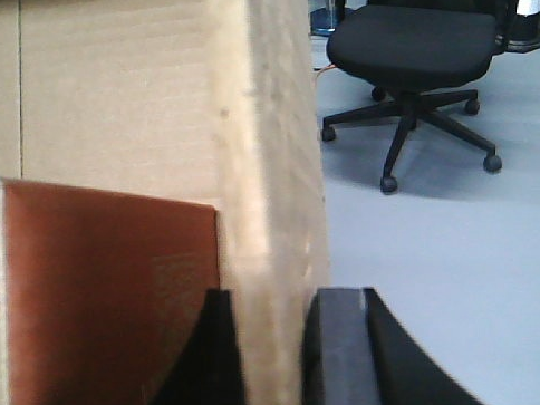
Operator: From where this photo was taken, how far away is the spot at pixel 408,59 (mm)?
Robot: 1501 millimetres
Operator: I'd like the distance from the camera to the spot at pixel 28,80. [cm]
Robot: 30.7 centimetres
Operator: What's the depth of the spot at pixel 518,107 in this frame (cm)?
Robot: 197.8 centimetres
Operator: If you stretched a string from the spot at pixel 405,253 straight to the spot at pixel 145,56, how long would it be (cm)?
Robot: 134.9 centimetres
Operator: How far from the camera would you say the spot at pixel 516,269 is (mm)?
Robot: 1467 millimetres
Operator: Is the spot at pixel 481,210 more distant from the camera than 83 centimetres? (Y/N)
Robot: Y
